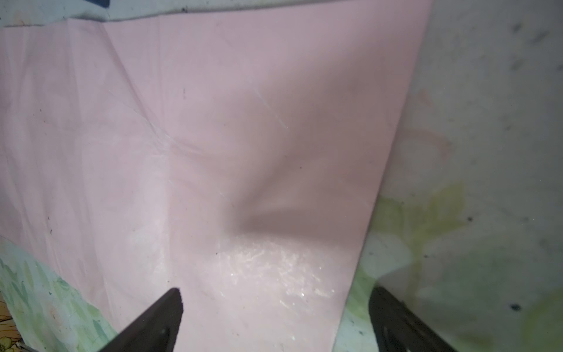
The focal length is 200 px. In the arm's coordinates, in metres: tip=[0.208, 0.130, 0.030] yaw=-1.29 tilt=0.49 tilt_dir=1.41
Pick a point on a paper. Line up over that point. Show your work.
Paper: pixel (198, 135)
Where the gripper would land: (290, 271)
Offset right in the image ≈ -0.057 m
Offset up in the image ≈ 0.070 m
Image right, in the arm's axes = (cos(yaw), sin(yaw)) = (cos(-1.29), sin(-1.29)) = (0.277, -0.961)
Image up, in the arm's axes = (-sin(yaw), cos(yaw)) = (0.961, 0.277)
Move = offset right × image right + offset up × image up = -0.057 × (0.277, -0.961) + 0.070 × (0.961, 0.277) = (0.051, 0.074) m
Goal = tip + move = (0.208, 0.130) + (0.051, 0.074) = (0.259, 0.204) m
Distance to move = √(0.051² + 0.074²) = 0.090 m
Lined up before moving (within 0.02 m)? 0.090 ≥ 0.02, so no
